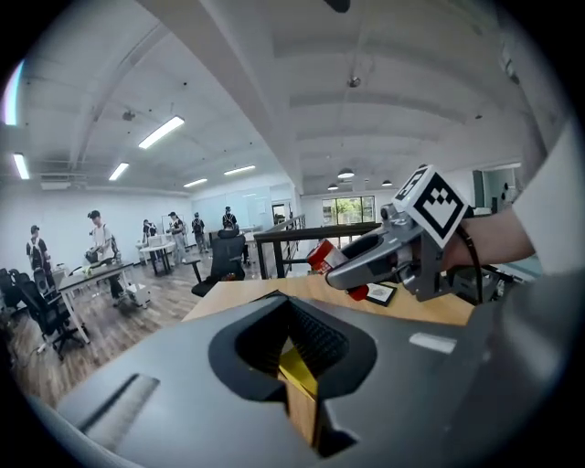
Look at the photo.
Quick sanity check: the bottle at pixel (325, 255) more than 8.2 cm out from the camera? yes
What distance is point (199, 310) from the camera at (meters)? approximately 0.552 m
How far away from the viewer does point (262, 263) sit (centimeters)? approximately 113.7 cm
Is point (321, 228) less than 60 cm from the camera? no
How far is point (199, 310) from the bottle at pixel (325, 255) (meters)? approximately 0.715 m
